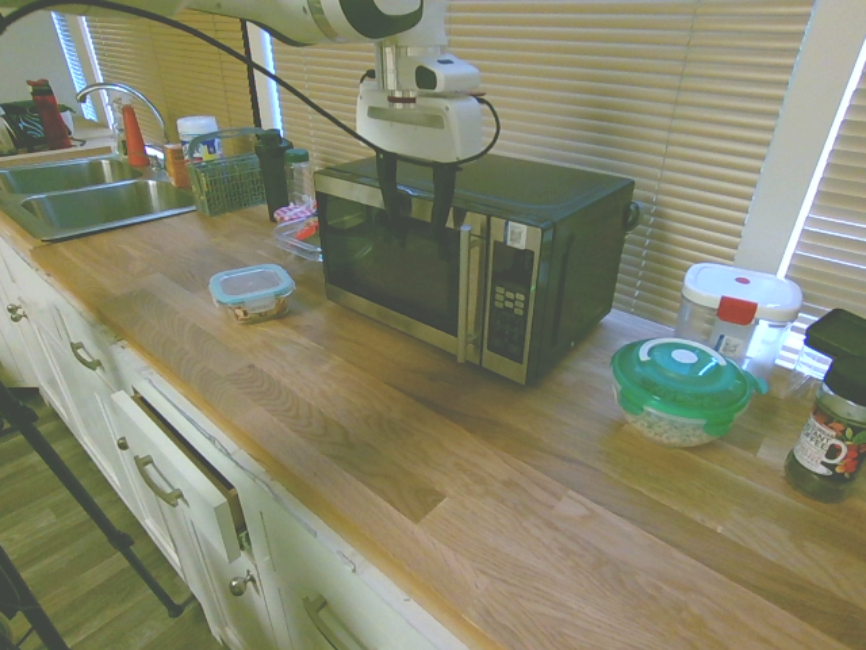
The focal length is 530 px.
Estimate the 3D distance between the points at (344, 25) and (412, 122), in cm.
14.7
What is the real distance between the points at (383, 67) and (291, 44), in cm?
10.9
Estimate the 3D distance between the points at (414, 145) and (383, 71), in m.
0.09
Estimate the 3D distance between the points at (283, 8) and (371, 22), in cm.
10.7
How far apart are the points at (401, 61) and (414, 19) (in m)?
0.05
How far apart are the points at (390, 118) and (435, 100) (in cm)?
9.5
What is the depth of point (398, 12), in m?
0.53
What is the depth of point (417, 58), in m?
0.59
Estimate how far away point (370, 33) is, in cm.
53.0
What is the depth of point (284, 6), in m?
0.55
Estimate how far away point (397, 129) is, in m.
0.67
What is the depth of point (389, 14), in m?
0.52
